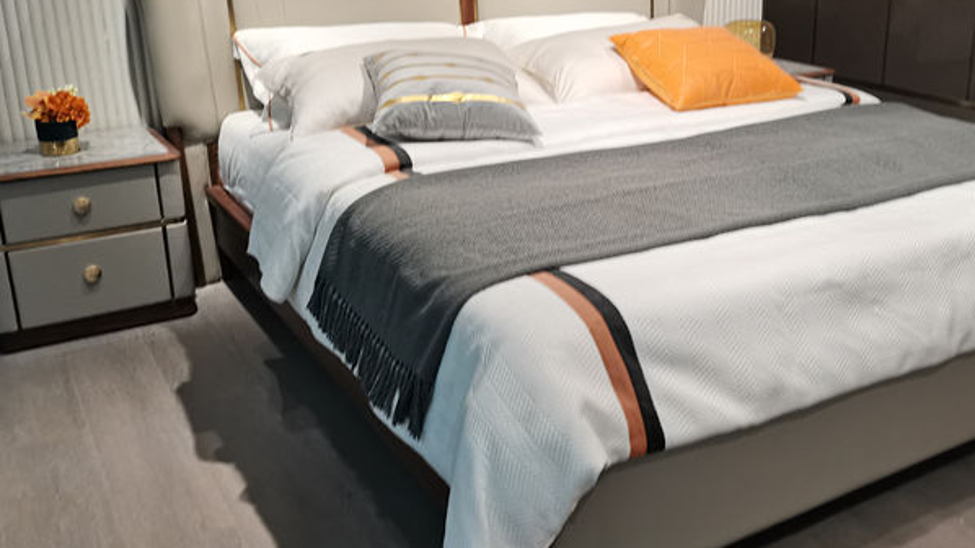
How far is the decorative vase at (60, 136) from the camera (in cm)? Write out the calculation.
Opposite edges: (36, 136), (79, 136)
Physical span ≈ 12.6 cm
Span in pixels = 79 − 36 = 43 px
Focal length ≈ 980 px
Depth = focal length × physical span / span in pixels = 980 × 12.6 / 43 = 287.2 cm
